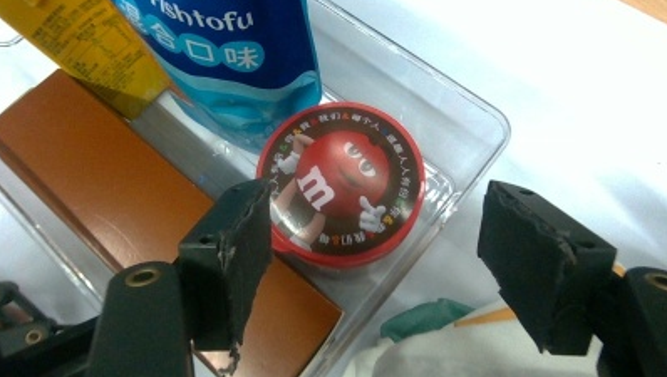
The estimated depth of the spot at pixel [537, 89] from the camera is 235 mm.
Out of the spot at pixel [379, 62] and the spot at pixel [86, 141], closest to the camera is the spot at pixel [86, 141].
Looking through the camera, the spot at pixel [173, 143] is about 233 mm away.
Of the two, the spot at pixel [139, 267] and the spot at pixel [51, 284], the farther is the spot at pixel [51, 284].
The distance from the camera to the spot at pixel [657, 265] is 197 mm.
